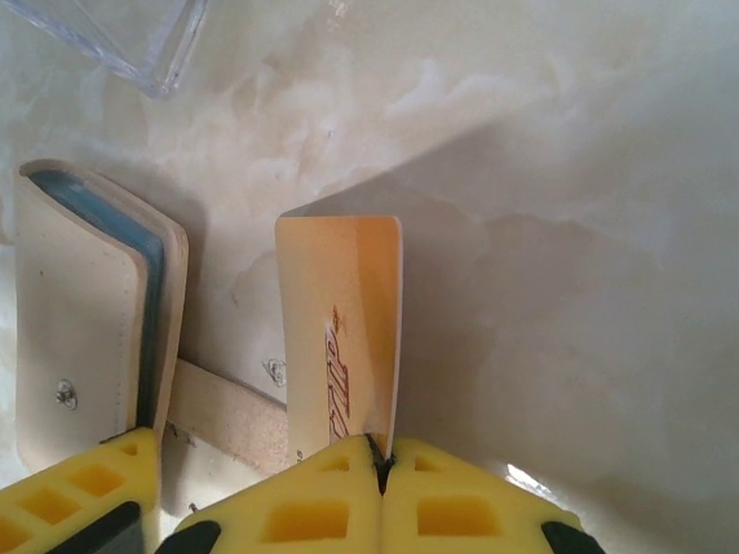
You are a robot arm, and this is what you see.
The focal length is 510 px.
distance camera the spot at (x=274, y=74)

roughly 11 cm

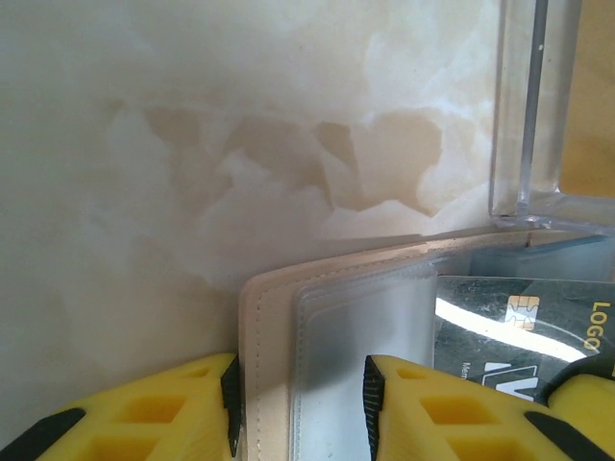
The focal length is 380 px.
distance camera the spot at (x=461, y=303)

roughly 11 cm

